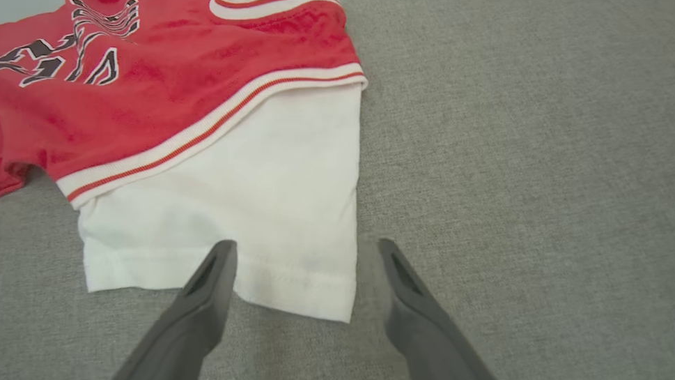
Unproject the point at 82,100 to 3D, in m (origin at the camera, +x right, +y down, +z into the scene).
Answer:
(-0.143, -0.050, 0.183)

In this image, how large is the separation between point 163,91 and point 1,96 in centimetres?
11.7

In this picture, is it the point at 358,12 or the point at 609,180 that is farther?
the point at 358,12

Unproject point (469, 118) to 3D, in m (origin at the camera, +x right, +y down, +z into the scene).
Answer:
(0.063, -0.034, 0.172)

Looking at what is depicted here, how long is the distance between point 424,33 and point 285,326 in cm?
18.1

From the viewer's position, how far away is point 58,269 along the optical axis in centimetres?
14.8

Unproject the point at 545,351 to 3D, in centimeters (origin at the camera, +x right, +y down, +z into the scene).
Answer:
(7.7, 5.9, 12.6)

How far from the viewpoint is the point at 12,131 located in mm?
173

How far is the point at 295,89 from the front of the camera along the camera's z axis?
0.17 meters

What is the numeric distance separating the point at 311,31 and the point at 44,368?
0.22m

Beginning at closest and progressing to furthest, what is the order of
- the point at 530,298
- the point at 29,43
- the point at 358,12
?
the point at 530,298 < the point at 358,12 < the point at 29,43

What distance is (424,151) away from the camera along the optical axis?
6.45 inches

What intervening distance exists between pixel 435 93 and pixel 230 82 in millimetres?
106

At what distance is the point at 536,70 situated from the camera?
186 mm

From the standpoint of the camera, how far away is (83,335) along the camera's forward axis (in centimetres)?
13.5

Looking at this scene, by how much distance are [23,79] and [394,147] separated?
23.3 cm

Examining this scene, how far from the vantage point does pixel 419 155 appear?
163 millimetres

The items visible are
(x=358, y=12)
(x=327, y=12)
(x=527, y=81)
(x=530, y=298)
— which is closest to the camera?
(x=530, y=298)

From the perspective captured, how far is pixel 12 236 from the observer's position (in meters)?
0.16

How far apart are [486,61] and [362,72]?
6.9 cm

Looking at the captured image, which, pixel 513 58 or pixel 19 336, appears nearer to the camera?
pixel 19 336

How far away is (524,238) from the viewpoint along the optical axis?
0.14 m
